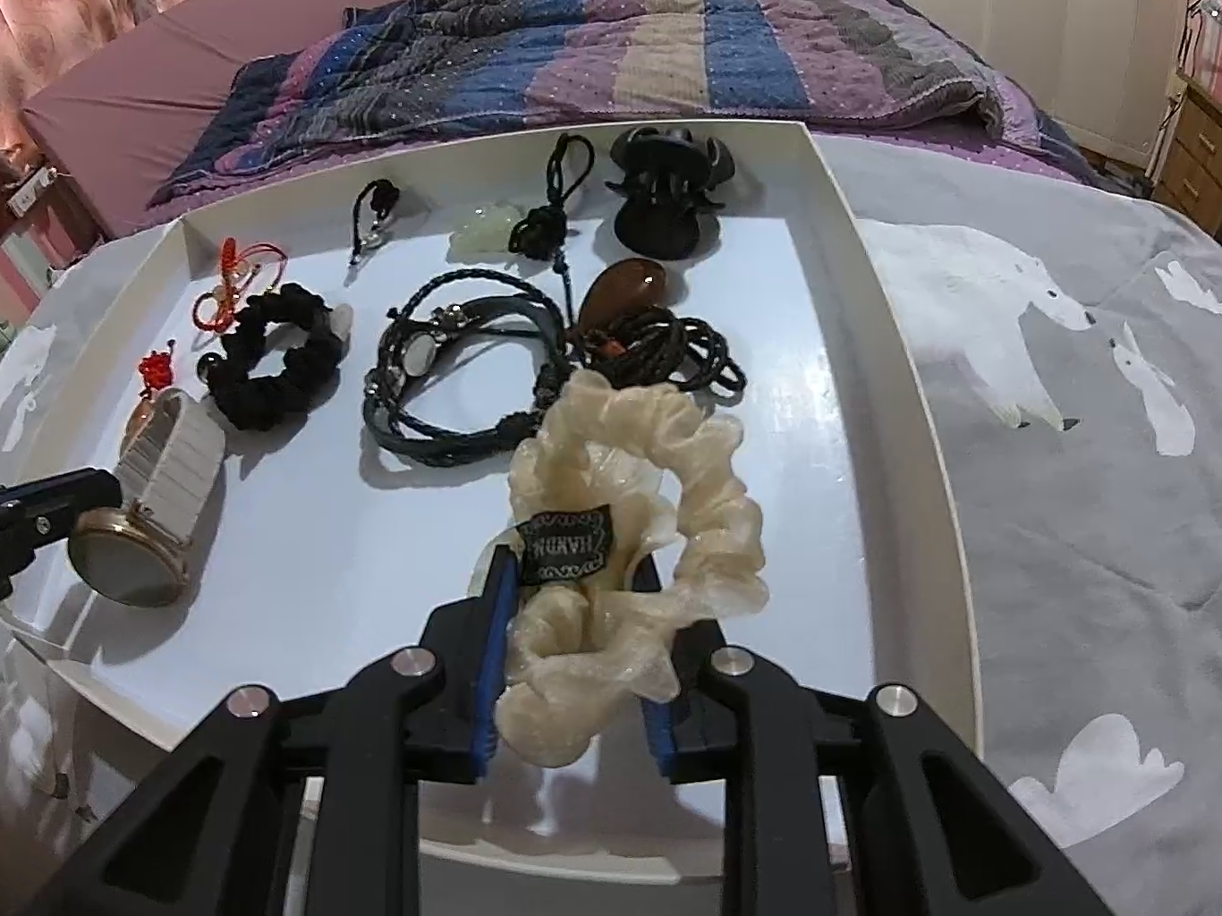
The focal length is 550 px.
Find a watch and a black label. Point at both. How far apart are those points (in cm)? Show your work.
Watch: at (128, 551), depth ~ 12.2 cm
Black label: at (565, 547), depth ~ 11.2 cm
Gap across the image ~ 13.1 cm
Depth gap = 12.2 - 11.2 = 1.0 cm
Distance = sqrt(gap across the image**2 + depth gap**2) = sqrt(13.1**2 + 1.0**2) = 13.1 cm
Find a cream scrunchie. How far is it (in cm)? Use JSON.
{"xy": [561, 708], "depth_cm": 7.8}
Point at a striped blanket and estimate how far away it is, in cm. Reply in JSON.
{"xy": [709, 34], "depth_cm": 95.0}
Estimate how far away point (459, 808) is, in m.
0.102
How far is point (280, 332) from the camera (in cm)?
21.1
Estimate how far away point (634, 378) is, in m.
0.151
